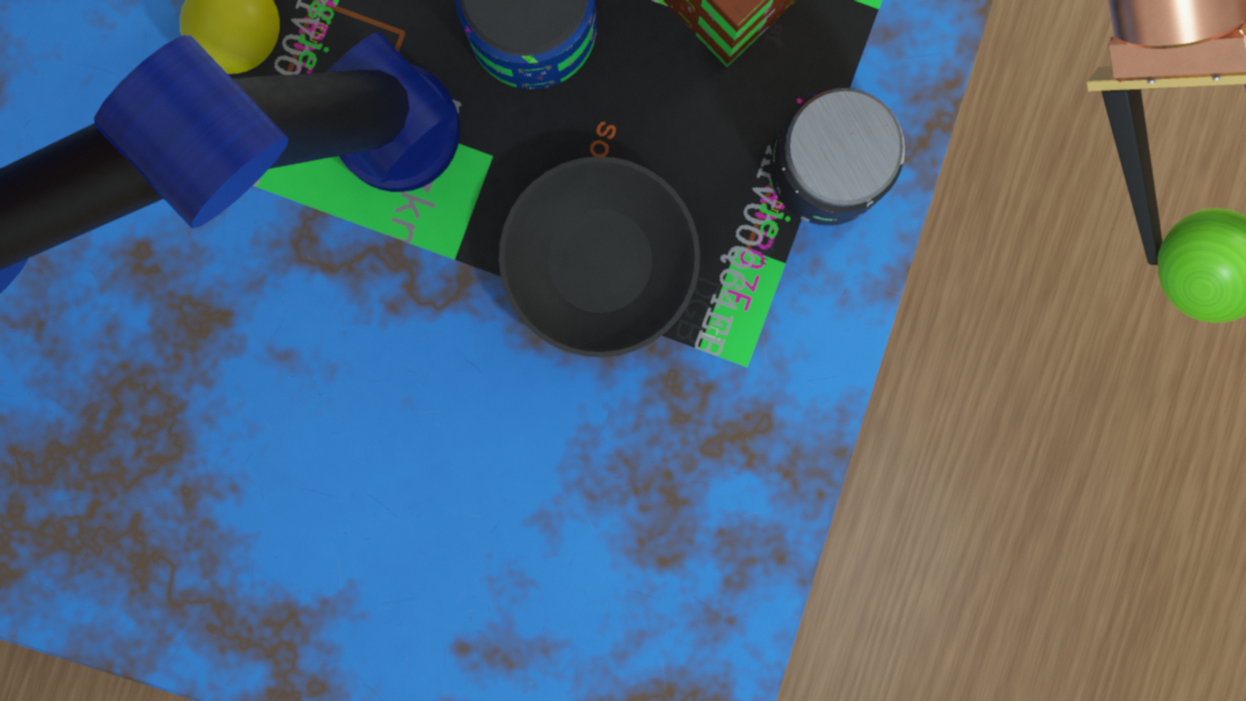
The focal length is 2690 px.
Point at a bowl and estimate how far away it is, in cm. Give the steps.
Location: (599, 256)
Edge pixels: (554, 167), (644, 346)
Span in pixels = √((644 − 554)² + (346 − 167)²) = 200 px
True span ≈ 11.4 cm
Distance from the camera = focal length × true span / span in pixels = 2690 × 11.4 / 200 = 153.3 cm
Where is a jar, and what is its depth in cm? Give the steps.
Location: (837, 156)
Edge pixels: (792, 112), (879, 199)
Span in pixels = √((879 − 792)² + (199 − 112)²) = 123 px
True span ≈ 6.6 cm
Distance from the camera = focal length × true span / span in pixels = 2690 × 6.6 / 123 = 144.3 cm
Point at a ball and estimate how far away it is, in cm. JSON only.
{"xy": [232, 30], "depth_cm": 151.5}
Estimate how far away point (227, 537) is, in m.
1.563
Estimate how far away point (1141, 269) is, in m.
2.315
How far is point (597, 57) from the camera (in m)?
1.569
